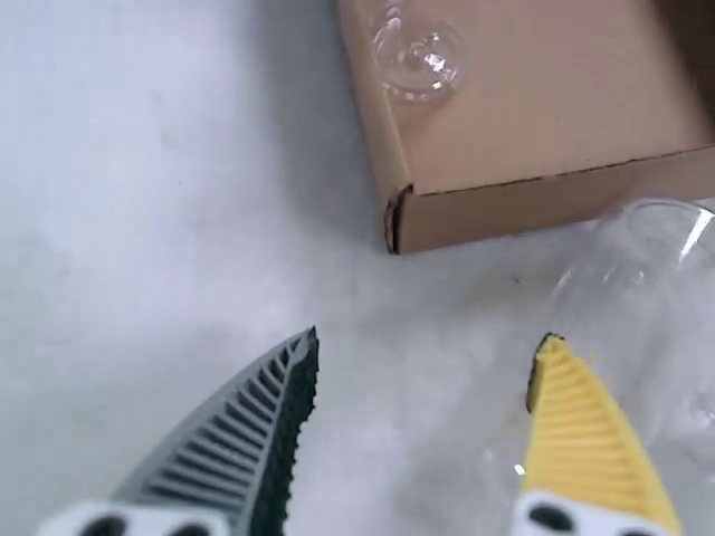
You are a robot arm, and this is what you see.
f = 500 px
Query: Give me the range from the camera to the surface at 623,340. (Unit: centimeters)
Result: 17.0
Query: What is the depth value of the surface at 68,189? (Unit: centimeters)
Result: 19.7
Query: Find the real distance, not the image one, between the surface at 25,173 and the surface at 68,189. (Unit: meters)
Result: 0.018
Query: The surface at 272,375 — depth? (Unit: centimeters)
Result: 11.4
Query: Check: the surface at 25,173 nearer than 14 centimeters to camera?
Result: no
